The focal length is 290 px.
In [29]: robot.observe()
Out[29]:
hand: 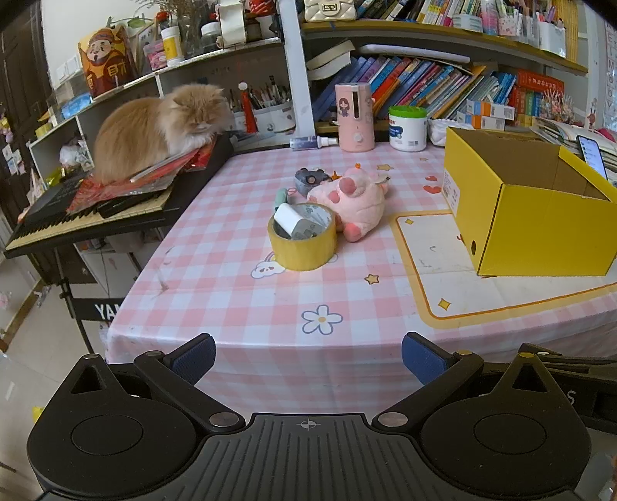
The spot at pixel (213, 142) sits 0.65 m from the camera.
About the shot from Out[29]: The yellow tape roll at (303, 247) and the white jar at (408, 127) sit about 0.45 m from each other.
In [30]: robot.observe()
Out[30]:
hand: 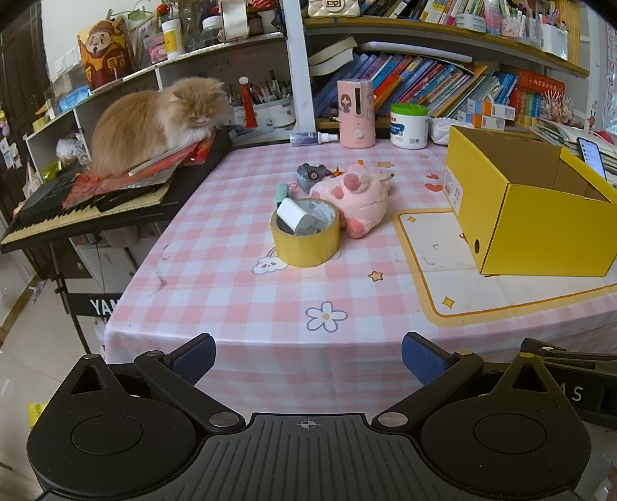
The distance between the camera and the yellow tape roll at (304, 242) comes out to 0.32 m.
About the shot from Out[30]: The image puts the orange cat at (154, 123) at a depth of 0.55 m.
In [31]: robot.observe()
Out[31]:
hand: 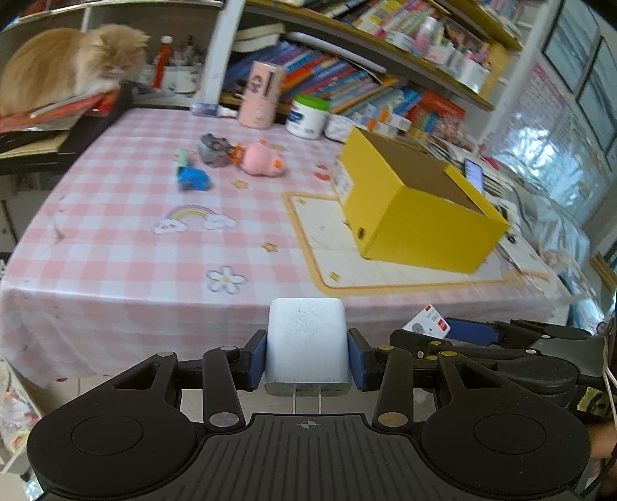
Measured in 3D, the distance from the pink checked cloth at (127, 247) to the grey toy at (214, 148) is 0.22 m.
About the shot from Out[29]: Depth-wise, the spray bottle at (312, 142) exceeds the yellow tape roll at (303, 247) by 0.35 m.
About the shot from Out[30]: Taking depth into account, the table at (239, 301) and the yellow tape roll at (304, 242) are 0.10 m apart.
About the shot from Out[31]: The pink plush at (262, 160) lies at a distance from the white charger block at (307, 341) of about 0.37 m.
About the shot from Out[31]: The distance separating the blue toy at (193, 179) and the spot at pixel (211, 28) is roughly 0.70 m.
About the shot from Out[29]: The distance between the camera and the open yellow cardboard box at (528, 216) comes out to 0.23 m.
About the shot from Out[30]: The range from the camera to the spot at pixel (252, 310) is 0.29 m.
